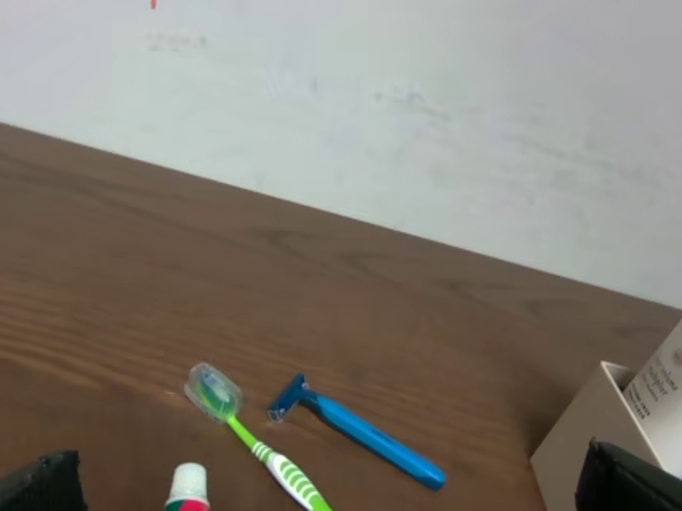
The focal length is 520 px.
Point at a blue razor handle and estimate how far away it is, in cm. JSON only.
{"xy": [336, 415], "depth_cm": 32.7}
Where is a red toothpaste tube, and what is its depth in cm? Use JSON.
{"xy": [186, 510], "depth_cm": 23.9}
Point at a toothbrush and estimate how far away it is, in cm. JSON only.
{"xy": [212, 391], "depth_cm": 31.5}
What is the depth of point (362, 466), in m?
0.315
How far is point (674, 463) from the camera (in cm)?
26.9
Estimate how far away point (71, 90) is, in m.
0.564
